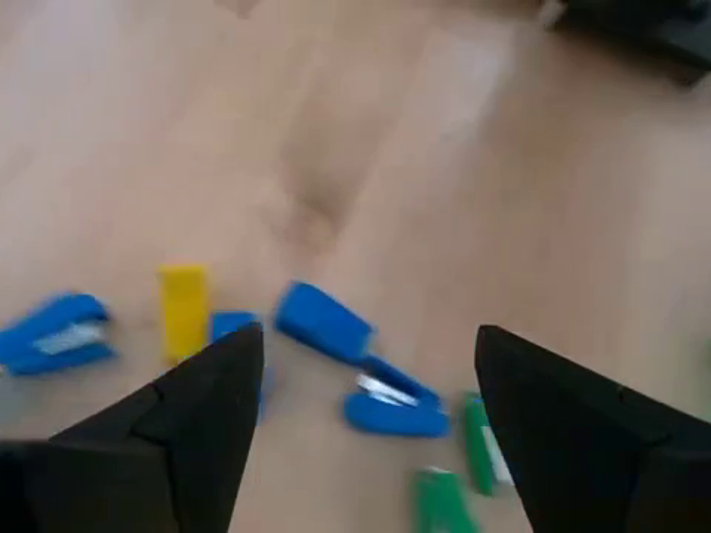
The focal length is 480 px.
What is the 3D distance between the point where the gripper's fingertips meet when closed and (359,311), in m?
0.102

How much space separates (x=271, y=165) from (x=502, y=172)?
119 millimetres

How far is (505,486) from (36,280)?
0.208 meters

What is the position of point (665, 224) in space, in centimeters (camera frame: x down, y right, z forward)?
(-2.3, 16.5, 26.4)

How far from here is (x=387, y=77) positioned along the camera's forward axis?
10.27 inches

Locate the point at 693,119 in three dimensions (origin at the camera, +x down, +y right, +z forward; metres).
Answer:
(-0.088, 0.202, 0.297)

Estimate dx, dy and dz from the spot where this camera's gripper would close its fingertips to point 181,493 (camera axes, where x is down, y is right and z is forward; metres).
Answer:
(0.011, -0.028, -0.048)

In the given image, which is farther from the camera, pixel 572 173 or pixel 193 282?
pixel 572 173

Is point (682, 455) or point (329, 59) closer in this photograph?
point (682, 455)

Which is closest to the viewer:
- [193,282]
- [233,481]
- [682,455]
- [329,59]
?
[682,455]

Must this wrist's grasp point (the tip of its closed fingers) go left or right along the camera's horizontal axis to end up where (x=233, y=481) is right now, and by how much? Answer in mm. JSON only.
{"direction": "left", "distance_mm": 27}

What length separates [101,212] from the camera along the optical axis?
0.664 feet

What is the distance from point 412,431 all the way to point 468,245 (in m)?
0.095

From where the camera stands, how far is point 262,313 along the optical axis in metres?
0.202

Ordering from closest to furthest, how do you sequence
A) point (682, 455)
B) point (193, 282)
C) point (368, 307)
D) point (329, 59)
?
point (682, 455) → point (193, 282) → point (368, 307) → point (329, 59)

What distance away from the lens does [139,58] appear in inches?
9.19

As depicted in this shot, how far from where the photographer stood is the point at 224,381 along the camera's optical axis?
0.077 meters

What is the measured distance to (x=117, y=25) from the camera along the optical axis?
0.237 m

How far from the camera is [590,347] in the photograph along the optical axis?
0.752ft

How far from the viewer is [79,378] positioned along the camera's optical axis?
0.178 m

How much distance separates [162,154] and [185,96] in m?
0.035

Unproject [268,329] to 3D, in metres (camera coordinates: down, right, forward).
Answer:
(0.026, -0.037, 0.201)

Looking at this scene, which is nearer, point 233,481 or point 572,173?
point 233,481

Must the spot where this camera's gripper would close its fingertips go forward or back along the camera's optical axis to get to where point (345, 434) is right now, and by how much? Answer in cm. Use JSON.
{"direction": "forward", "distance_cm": 8.3}

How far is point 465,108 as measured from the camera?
0.264 meters

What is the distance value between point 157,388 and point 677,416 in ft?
0.245
